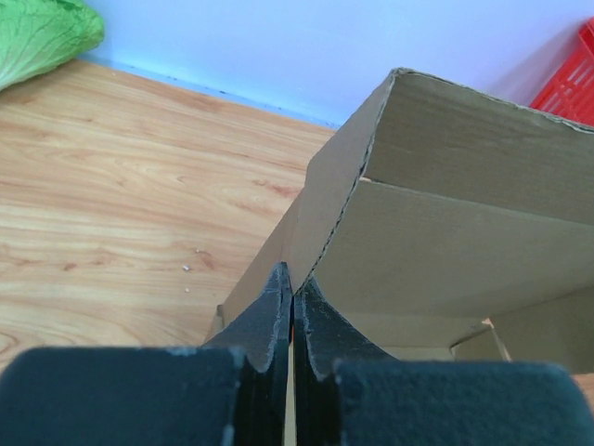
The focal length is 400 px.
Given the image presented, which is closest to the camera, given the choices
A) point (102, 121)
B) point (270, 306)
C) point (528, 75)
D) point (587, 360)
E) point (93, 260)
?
point (270, 306)

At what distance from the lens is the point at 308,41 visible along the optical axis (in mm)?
504

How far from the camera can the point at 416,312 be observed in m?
0.313

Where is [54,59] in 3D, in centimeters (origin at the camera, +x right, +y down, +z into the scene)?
(-24.6, -16.6, 40.3)

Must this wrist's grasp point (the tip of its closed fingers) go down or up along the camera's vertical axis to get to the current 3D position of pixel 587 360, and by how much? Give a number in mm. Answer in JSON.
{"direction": "down", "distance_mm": 79}

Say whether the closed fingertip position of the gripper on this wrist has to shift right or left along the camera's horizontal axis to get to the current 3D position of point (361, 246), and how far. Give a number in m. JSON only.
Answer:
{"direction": "right", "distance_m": 0.034}

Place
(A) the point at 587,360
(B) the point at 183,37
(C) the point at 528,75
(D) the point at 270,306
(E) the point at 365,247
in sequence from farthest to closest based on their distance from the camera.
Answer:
(C) the point at 528,75 > (B) the point at 183,37 > (A) the point at 587,360 > (E) the point at 365,247 > (D) the point at 270,306

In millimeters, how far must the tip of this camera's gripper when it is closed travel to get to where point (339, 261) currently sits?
68

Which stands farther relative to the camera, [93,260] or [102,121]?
[102,121]

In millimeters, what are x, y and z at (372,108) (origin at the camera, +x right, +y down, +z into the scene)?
(21, -31, 110)

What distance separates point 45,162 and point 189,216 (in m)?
0.140

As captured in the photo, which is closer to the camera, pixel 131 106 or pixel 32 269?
pixel 32 269

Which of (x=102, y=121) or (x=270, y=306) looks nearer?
(x=270, y=306)

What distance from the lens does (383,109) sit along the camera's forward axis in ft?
0.358

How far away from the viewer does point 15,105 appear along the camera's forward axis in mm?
392

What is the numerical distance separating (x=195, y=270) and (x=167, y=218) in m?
0.061

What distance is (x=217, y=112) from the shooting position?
498 millimetres

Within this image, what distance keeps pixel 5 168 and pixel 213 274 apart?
206mm

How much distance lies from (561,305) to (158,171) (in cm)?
37.8

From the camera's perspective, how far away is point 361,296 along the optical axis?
0.270 meters

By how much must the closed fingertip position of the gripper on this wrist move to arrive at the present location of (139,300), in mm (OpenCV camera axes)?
(-129, 46, 182)

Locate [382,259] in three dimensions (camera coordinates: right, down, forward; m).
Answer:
(0.046, 0.020, 0.215)

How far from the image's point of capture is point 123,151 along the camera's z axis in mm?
412

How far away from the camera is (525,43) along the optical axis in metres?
0.525

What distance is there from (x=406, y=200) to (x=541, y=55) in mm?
525

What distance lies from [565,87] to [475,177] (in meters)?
0.498

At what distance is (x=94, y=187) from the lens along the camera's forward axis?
37.5 cm
